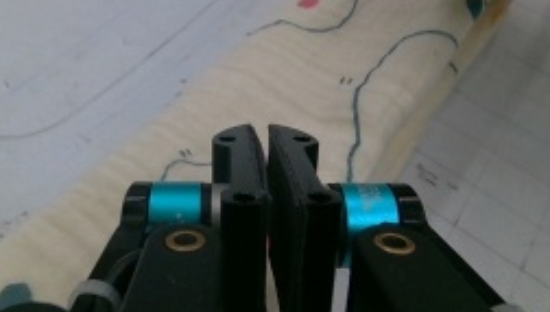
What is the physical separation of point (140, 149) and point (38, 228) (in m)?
0.04

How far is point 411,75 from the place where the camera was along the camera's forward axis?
0.17 meters

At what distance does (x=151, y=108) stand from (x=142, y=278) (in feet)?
0.40

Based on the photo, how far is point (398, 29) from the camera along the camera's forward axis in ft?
0.60

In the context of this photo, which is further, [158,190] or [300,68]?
[300,68]

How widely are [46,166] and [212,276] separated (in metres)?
0.11

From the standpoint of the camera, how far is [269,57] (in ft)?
0.55

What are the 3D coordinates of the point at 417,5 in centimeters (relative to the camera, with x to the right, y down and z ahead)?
(5.5, -5.9, 19.2)

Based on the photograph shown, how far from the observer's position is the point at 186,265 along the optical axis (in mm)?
64

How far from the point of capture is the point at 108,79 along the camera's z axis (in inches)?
6.89

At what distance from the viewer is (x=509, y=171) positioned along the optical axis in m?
0.19

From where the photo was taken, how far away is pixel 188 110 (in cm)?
14.5

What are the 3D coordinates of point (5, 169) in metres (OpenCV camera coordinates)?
(-0.089, 0.004, 0.147)

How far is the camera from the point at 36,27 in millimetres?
182

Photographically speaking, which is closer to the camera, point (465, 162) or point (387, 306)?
point (387, 306)

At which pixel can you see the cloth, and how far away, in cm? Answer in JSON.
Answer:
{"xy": [273, 68], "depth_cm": 16.5}

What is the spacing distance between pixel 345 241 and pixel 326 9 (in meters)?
0.13

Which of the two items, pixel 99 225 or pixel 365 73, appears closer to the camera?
pixel 99 225
